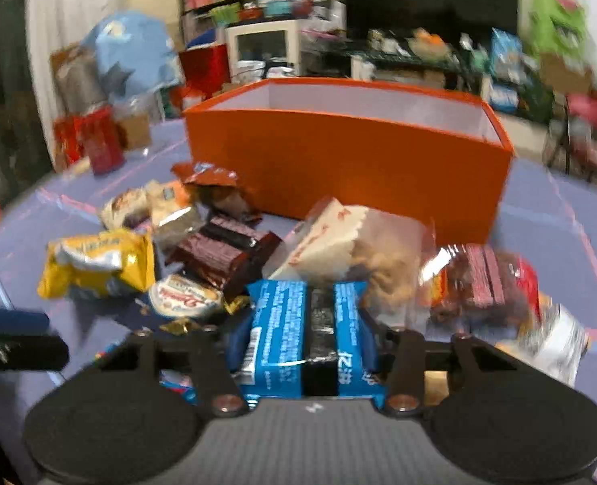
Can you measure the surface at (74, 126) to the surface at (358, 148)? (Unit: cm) Looks like 189.9 centimetres.
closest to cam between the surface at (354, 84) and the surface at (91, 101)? The surface at (354, 84) is closer to the camera.
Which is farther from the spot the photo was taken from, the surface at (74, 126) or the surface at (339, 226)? Farther: the surface at (74, 126)
